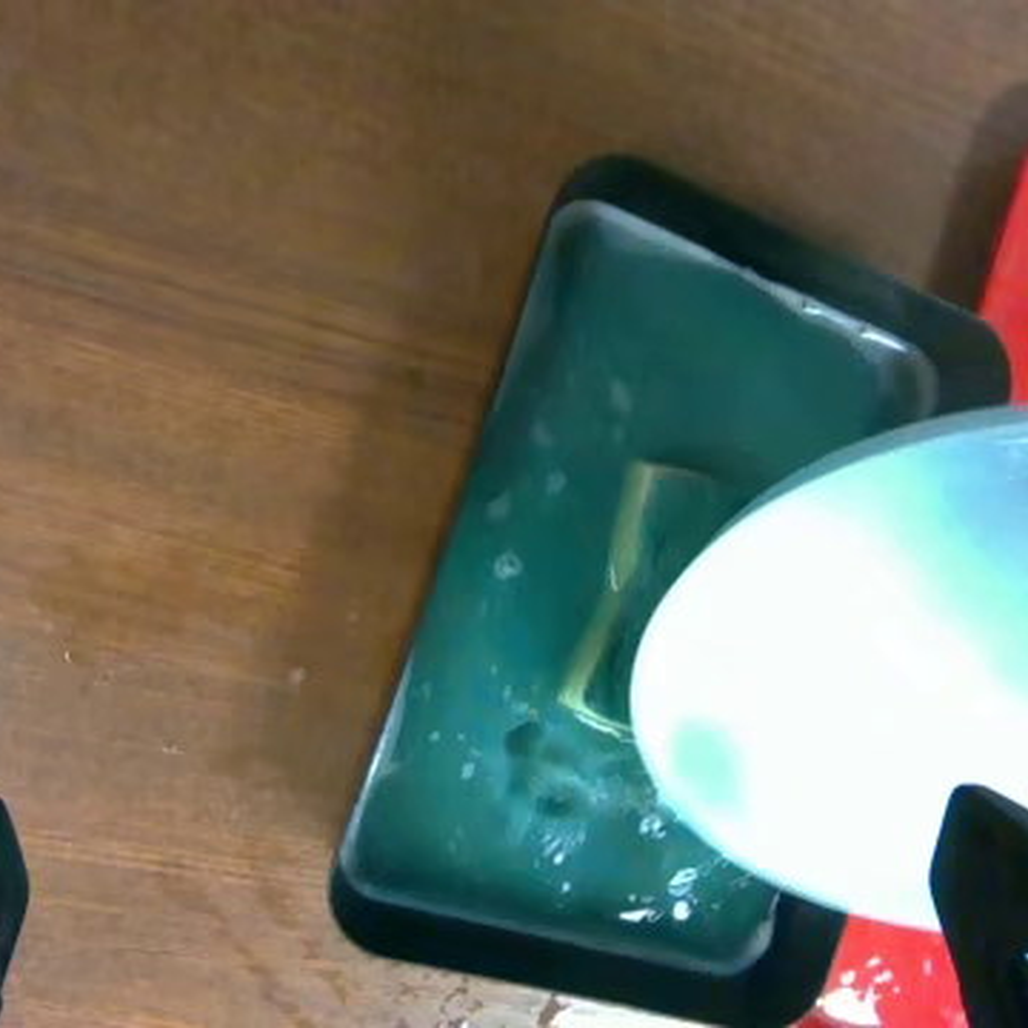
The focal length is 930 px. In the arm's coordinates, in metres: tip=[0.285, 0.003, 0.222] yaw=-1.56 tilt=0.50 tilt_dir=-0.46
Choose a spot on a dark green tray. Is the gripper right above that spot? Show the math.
Dark green tray: at (512, 746)
Where the gripper would land: (318, 603)
Gap right in the picture: about 0.069 m
Gap up in the picture: about -0.054 m
Picture right, in the arm's axes = (cos(yaw), sin(yaw)) = (cos(-1.56), sin(-1.56)) = (0.011, -1.000)
Picture up, in the arm's axes = (-sin(yaw), cos(yaw)) = (1.000, 0.011)
Move = gap right * picture right + gap up * picture up = 0.069 * (0.011, -1.000) + (-0.054) * (1.000, 0.011) = (-0.053, -0.070) m
Target = tip + move = (0.285, 0.003) + (-0.053, -0.070) = (0.232, -0.067) m
Length of the move = sqrt((-0.053)^2 + (-0.070)^2) = 0.088 m
Lined up (within 0.02 m)? 0.088 >= 0.02, so no
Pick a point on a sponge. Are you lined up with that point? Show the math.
Sponge: at (626, 583)
Where the gripper would land: (318, 603)
Gap right in the picture: about 0.110 m
Gap up in the picture: about 0.007 m
Picture right, in the arm's axes = (cos(yaw), sin(yaw)) = (cos(-1.56), sin(-1.56)) = (0.011, -1.000)
Picture up, in the arm's axes = (-sin(yaw), cos(yaw)) = (1.000, 0.011)
Move = gap right * picture right + gap up * picture up = 0.110 * (0.011, -1.000) + 0.007 * (1.000, 0.011) = (0.008, -0.110) m
Target = tip + move = (0.285, 0.003) + (0.008, -0.110) = (0.293, -0.107) m
Length of the move = sqrt(0.008^2 + (-0.110)^2) = 0.110 m
Lined up (within 0.02 m)? 0.110 >= 0.02, so no
